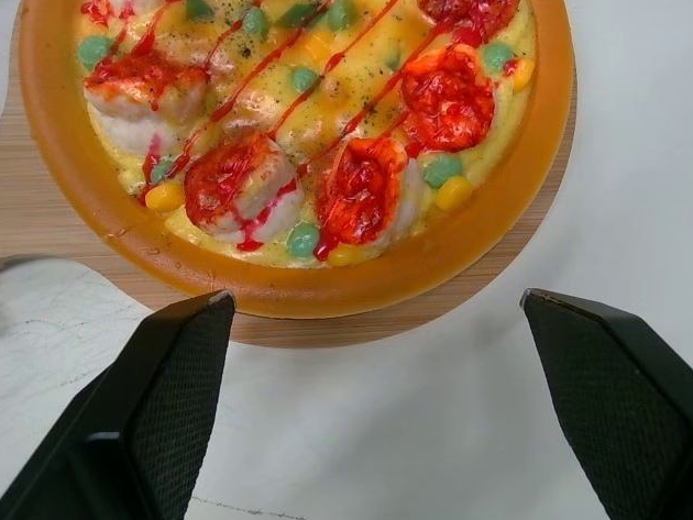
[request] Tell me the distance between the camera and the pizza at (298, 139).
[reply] About 5.1 in.
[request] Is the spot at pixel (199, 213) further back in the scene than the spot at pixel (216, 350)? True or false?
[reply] true
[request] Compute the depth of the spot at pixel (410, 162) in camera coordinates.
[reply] About 5.0 in.
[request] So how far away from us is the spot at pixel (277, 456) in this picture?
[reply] 5.6 in or so.
